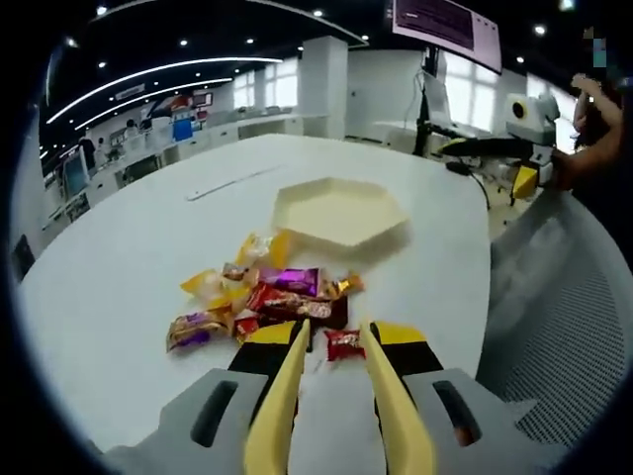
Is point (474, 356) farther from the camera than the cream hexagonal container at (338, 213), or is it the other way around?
the cream hexagonal container at (338, 213)
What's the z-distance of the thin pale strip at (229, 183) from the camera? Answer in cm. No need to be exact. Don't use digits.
forty-eight centimetres
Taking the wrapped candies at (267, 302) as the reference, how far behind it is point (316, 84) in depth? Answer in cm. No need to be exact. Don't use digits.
three hundred thirty-one centimetres
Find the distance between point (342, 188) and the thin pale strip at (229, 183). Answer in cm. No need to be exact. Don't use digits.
thirty centimetres
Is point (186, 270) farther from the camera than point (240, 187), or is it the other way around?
point (240, 187)
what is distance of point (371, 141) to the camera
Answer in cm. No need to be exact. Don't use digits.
four hundred forty-six centimetres
